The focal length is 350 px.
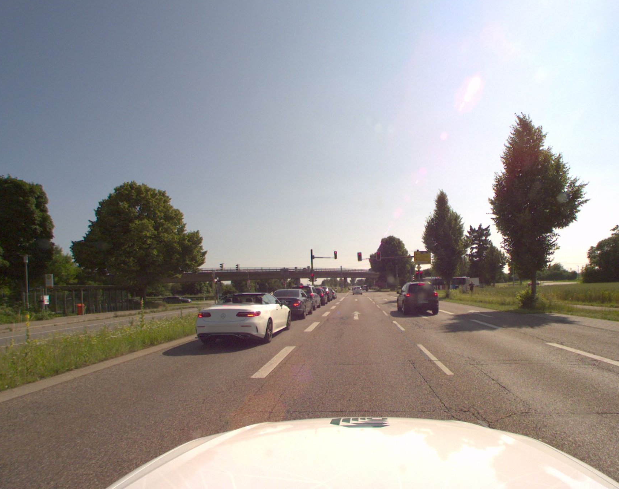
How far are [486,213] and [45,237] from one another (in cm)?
3998

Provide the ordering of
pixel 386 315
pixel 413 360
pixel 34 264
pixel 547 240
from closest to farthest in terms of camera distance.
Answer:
1. pixel 413 360
2. pixel 386 315
3. pixel 547 240
4. pixel 34 264

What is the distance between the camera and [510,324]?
11609mm

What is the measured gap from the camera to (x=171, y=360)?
303 inches

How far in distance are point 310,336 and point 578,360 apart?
6.83m

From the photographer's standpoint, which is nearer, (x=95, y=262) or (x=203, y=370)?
(x=203, y=370)

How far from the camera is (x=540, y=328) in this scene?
10549 mm

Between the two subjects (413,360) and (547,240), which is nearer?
(413,360)

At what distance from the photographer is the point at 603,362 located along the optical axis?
18.8 ft

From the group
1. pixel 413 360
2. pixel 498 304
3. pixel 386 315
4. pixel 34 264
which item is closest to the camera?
pixel 413 360

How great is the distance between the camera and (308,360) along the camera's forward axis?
22.9 feet

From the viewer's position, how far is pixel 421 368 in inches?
230

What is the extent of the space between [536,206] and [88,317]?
1315 inches

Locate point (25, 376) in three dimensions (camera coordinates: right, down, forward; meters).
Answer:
(-4.59, 2.18, 6.19)

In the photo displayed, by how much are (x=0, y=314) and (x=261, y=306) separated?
25.3 m

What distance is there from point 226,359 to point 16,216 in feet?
124

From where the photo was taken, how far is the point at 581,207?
17670 mm

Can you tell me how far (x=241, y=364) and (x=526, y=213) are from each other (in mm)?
17901

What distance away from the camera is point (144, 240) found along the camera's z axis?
133ft

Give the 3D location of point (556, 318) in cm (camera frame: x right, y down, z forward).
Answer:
(1058, 307, 1339)

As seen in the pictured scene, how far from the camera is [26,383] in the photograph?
5.75 meters

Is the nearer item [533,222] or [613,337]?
[613,337]

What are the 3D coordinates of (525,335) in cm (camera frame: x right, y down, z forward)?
(631, 259, 922)
